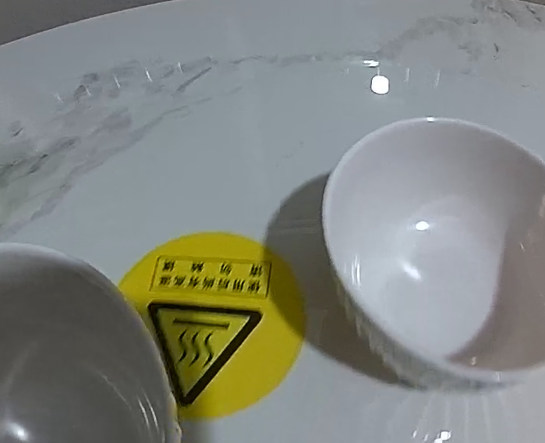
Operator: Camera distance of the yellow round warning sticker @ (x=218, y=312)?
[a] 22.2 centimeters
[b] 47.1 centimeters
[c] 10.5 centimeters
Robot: a
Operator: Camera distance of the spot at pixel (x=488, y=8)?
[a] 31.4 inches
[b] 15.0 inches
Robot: b
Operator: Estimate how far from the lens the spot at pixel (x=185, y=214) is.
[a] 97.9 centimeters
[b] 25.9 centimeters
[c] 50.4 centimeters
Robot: b
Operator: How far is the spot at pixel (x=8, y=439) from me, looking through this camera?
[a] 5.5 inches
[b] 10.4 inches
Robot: a
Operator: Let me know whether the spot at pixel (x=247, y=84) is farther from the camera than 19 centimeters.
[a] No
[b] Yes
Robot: b
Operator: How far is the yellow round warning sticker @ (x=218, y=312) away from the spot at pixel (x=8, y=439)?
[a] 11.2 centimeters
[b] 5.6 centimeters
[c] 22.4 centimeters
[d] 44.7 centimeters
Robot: a
